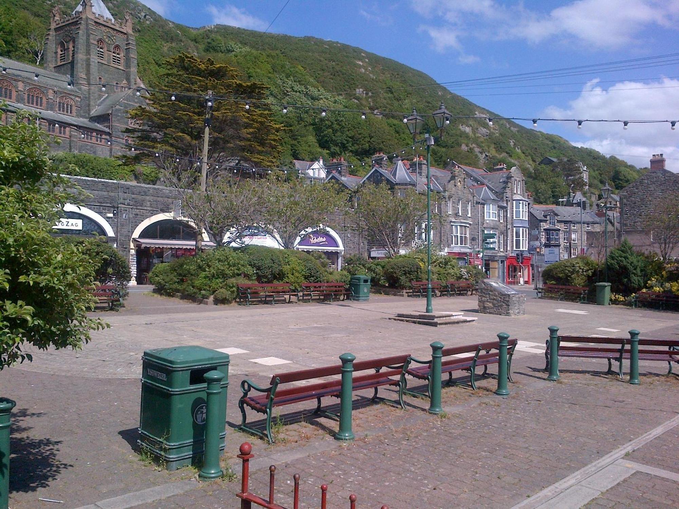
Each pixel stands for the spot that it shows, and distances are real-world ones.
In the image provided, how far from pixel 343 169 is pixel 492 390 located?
146 feet

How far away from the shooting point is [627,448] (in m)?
6.48

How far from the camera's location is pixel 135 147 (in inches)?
1581

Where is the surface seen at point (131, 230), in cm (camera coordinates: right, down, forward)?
(-1195, -138, 3284)

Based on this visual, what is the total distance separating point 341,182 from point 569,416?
4240 cm

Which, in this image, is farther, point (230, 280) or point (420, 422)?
point (230, 280)

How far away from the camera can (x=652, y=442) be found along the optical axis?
22.0 ft

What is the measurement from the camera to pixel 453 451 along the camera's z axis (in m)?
6.22

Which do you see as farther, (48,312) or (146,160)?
(146,160)

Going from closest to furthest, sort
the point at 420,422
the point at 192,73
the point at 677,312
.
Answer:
the point at 420,422
the point at 677,312
the point at 192,73

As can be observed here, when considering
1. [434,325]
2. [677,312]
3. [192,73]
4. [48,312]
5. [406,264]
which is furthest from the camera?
[192,73]

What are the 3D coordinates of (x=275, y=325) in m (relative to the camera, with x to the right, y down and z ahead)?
(-1.89, 2.07, 16.75)

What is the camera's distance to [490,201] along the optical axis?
5916 cm

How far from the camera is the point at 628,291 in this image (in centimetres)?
2825

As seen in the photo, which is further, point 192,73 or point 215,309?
point 192,73

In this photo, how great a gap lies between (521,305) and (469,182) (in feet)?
137

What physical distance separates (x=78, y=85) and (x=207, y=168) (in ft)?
179

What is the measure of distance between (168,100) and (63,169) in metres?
38.7

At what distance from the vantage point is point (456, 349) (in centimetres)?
888

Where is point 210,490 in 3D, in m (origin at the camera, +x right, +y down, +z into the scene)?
(-1.11, 2.03, 4.93)

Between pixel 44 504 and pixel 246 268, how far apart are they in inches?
760

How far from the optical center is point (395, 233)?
35438mm

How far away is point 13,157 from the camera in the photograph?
434 cm
